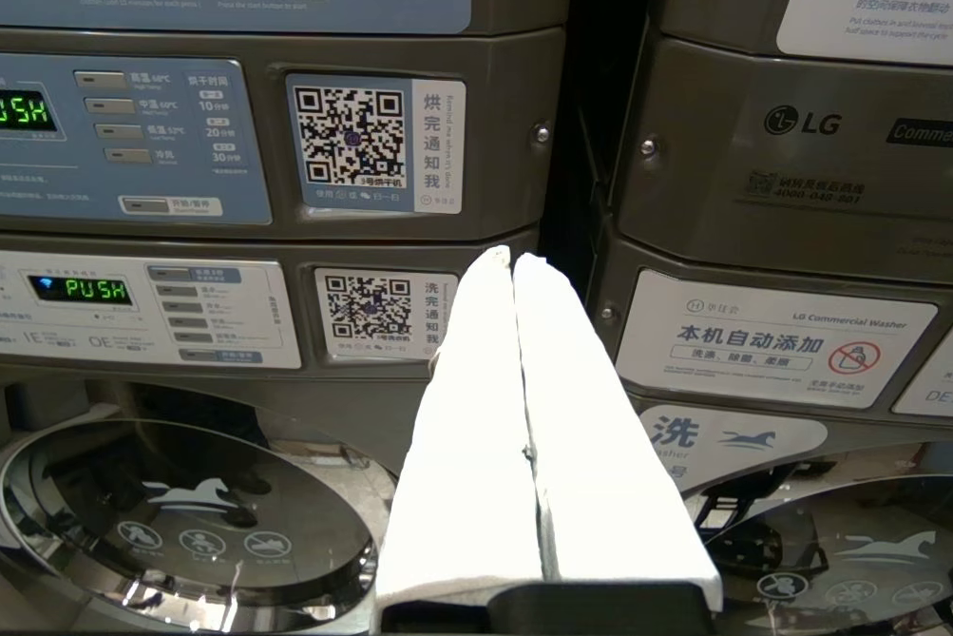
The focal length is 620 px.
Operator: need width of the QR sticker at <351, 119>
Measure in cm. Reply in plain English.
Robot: The estimated width of the QR sticker at <351, 119> is 6.1 centimeters.
